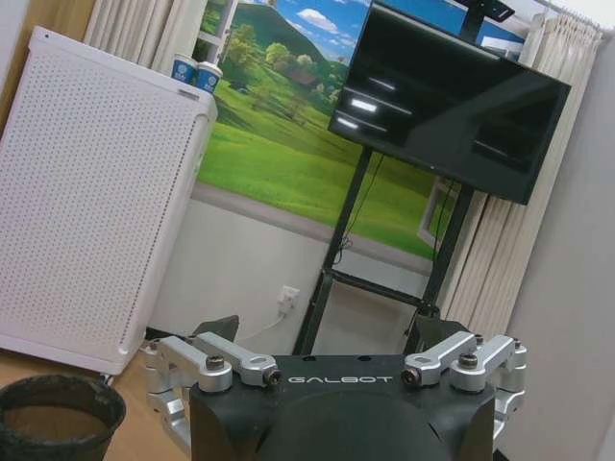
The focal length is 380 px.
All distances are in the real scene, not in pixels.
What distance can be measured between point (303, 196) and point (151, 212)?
0.752 meters

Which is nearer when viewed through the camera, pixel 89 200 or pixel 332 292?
pixel 89 200

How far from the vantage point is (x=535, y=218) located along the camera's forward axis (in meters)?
1.841

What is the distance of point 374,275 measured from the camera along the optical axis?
1.896 m

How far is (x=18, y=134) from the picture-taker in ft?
3.816

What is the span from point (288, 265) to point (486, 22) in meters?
1.547

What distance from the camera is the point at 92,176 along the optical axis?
120.7cm

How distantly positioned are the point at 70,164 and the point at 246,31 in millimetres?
980

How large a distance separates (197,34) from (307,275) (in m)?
1.173

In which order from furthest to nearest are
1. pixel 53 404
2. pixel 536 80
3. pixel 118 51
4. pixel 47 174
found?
1. pixel 536 80
2. pixel 118 51
3. pixel 47 174
4. pixel 53 404

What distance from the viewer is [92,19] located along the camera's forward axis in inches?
57.59

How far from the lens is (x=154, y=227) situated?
4.113 feet

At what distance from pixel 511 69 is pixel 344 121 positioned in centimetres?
76.5

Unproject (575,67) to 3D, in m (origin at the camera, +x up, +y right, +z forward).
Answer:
(0.824, 1.288, 1.812)

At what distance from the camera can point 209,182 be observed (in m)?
1.733

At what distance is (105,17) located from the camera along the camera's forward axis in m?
1.471

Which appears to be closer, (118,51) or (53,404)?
(53,404)

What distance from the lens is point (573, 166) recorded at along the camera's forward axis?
1.825m

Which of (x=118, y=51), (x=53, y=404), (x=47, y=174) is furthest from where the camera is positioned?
(x=118, y=51)

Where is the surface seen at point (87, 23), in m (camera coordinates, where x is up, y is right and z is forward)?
(0.835, -0.856, 1.459)

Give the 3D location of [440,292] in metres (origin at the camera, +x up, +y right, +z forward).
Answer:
(-0.268, 0.649, 1.859)

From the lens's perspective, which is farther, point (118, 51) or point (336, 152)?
point (336, 152)

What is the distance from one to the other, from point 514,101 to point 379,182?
0.675 meters
